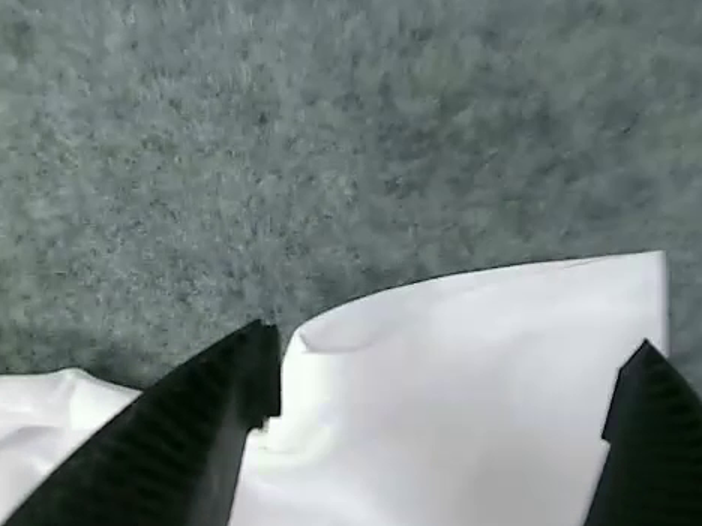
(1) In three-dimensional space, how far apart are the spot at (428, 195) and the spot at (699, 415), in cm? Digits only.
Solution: 9.0
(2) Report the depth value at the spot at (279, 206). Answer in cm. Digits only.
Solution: 17.1
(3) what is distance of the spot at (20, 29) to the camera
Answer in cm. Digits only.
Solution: 15.4
